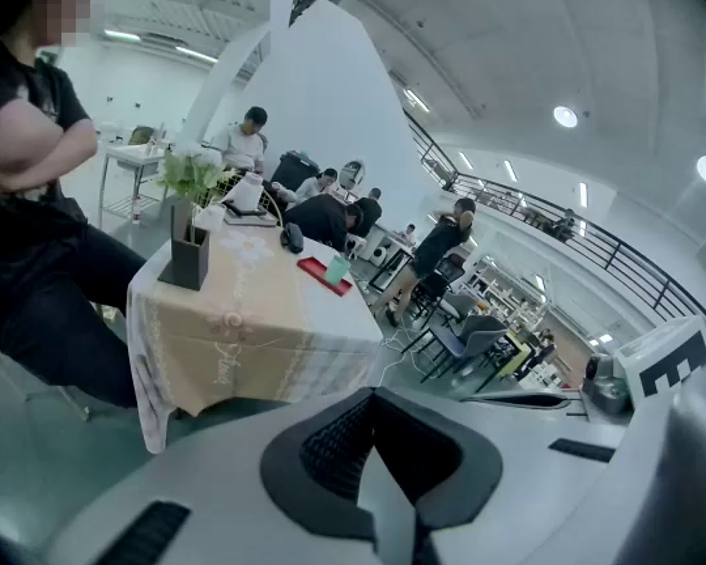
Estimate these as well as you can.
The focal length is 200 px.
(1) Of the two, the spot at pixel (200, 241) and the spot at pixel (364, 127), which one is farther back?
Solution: The spot at pixel (364, 127).
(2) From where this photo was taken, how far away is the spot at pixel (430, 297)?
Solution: 2787mm.
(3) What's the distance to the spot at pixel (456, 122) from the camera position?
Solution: 3413mm.
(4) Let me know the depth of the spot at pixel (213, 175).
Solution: 352mm.
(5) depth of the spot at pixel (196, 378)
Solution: 380mm.
